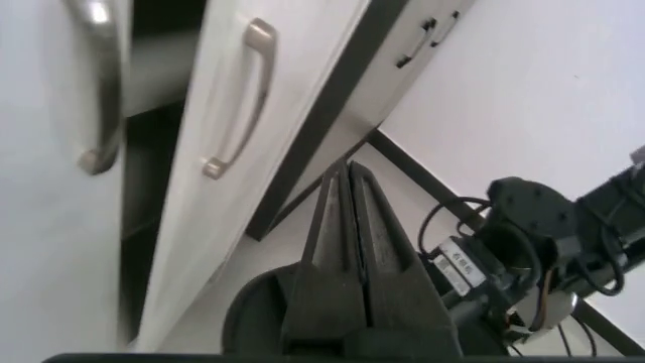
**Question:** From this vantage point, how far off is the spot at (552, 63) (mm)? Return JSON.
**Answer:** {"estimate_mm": 872}

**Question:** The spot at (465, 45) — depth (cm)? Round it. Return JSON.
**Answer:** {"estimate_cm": 95}

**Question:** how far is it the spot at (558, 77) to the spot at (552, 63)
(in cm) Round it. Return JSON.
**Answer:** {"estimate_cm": 4}

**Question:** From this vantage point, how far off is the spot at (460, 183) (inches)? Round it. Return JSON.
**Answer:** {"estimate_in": 44}

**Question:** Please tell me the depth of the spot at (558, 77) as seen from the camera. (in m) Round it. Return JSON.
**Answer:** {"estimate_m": 0.88}

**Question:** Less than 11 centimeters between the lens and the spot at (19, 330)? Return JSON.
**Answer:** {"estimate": false}

